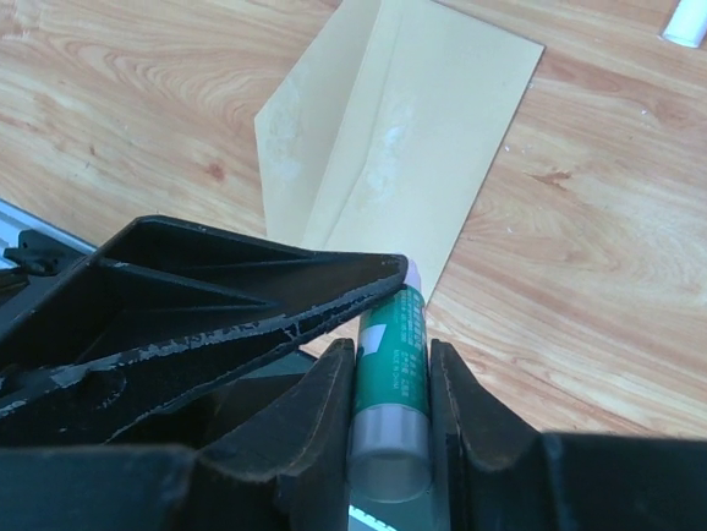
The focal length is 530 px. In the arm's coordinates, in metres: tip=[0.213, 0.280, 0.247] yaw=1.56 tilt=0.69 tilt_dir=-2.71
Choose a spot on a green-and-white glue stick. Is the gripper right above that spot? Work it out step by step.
Green-and-white glue stick: pixel (389, 443)
Going straight down, the gripper lands at: (500, 231)
Offset right in the image ≈ 0.022 m (as if seen from straight overhead; perspective puts the point's pixel left of the landing spot)
Offset up in the image ≈ 0.000 m
Image right, in the arm's axes = (cos(yaw), sin(yaw)) = (cos(1.56), sin(1.56)) = (0.011, 1.000)
Image up, in the arm's axes = (-sin(yaw), cos(yaw)) = (-1.000, 0.011)
Move = offset right * image right + offset up * image up = 0.022 * (0.011, 1.000) + 0.000 * (-1.000, 0.011) = (0.000, 0.022) m
Goal = tip + move = (0.213, 0.280) + (0.000, 0.022) = (0.213, 0.302) m
Length of the move = sqrt(0.000^2 + 0.022^2) = 0.022 m
Lined up (within 0.02 m)? 0.022 >= 0.02, so no
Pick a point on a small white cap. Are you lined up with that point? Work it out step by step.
Small white cap: pixel (688, 25)
Going straight down, the gripper lands at: (500, 231)
Offset right in the image ≈ 0.100 m
Offset up in the image ≈ 0.119 m
Image right, in the arm's axes = (cos(yaw), sin(yaw)) = (cos(1.56), sin(1.56)) = (0.011, 1.000)
Image up, in the arm's axes = (-sin(yaw), cos(yaw)) = (-1.000, 0.011)
Move = offset right * image right + offset up * image up = 0.100 * (0.011, 1.000) + 0.119 * (-1.000, 0.011) = (-0.118, 0.101) m
Goal = tip + move = (0.213, 0.280) + (-0.118, 0.101) = (0.095, 0.381) m
Length of the move = sqrt((-0.118)^2 + 0.101^2) = 0.155 m
Lined up (within 0.02 m)? 0.155 >= 0.02, so no
